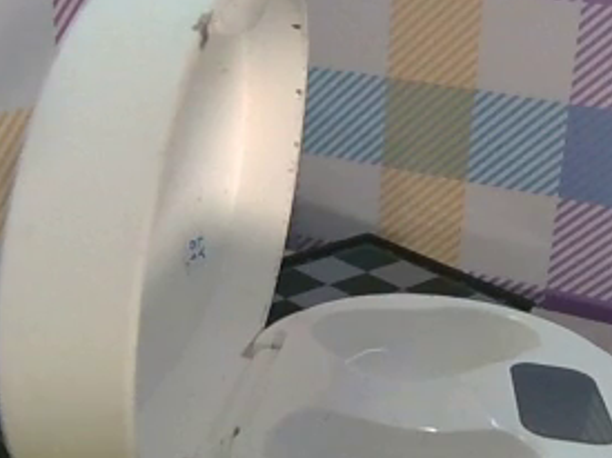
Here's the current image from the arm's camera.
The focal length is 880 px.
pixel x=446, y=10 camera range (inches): 30.5
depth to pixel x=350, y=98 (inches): 33.4
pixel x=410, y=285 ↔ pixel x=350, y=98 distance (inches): 10.0
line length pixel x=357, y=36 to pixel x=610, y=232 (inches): 11.8
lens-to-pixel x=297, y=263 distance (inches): 27.6
